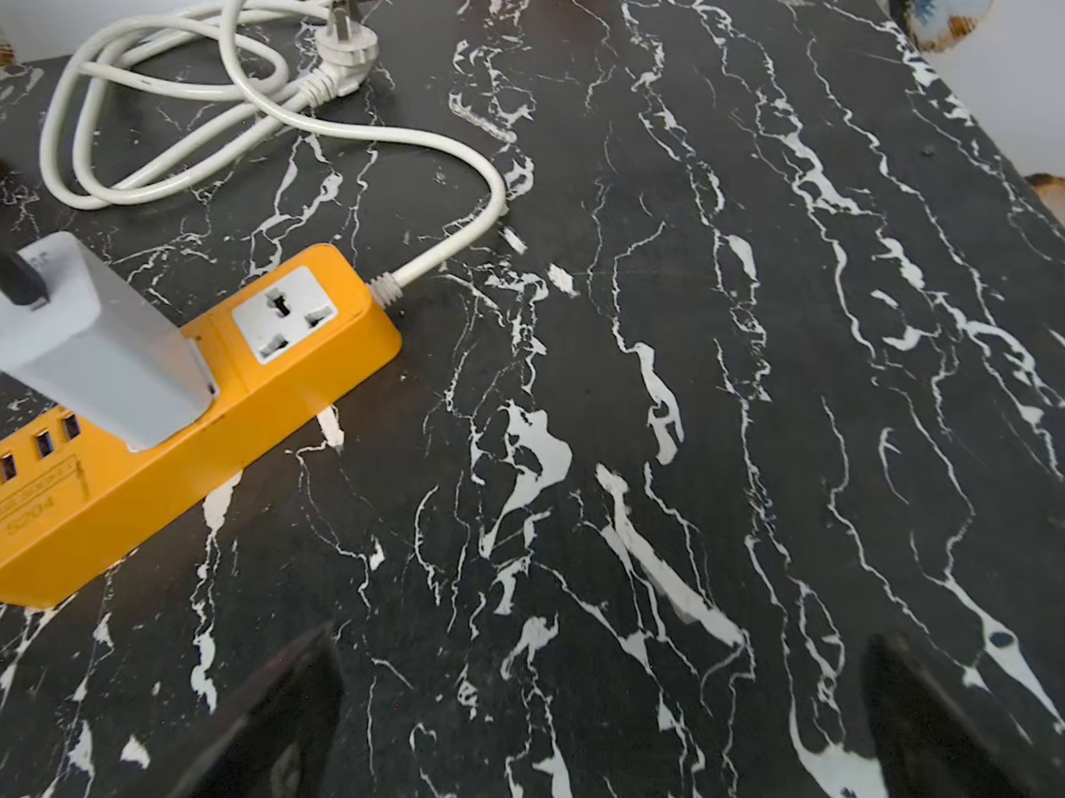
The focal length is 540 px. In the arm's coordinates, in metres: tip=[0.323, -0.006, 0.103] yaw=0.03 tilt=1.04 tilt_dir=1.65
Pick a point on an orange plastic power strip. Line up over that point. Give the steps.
Orange plastic power strip: at (56, 502)
Where the gripper would land: (628, 689)
Error right in the picture: about -0.195 m
Error up in the picture: about 0.049 m
Picture right, in the arm's axes = (cos(yaw), sin(yaw)) = (cos(0.03), sin(0.03)) = (1.000, 0.030)
Picture up, in the arm's axes = (-sin(yaw), cos(yaw)) = (-0.030, 1.000)
Move = error right * picture right + error up * picture up = -0.195 * (1.000, 0.030) + 0.049 * (-0.030, 1.000) = (-0.196, 0.043) m
New position = tip + move = (0.323, -0.006) + (-0.196, 0.043) = (0.127, 0.037) m
Distance to move = sqrt((-0.196)^2 + 0.043^2) = 0.201 m
Lined up to begin with (within 0.02 m)? 0.201 >= 0.02, so no
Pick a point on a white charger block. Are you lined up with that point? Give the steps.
White charger block: at (93, 348)
Where the gripper would land: (628, 689)
Error right in the picture: about -0.155 m
Error up in the picture: about 0.077 m
Picture right, in the arm's axes = (cos(yaw), sin(yaw)) = (cos(0.03), sin(0.03)) = (1.000, 0.030)
Picture up, in the arm's axes = (-sin(yaw), cos(yaw)) = (-0.030, 1.000)
Move = error right * picture right + error up * picture up = -0.155 * (1.000, 0.030) + 0.077 * (-0.030, 1.000) = (-0.157, 0.072) m
New position = tip + move = (0.323, -0.006) + (-0.157, 0.072) = (0.166, 0.066) m
Distance to move = sqrt((-0.157)^2 + 0.072^2) = 0.173 m
Lined up (within 0.02 m)? 0.173 >= 0.02, so no
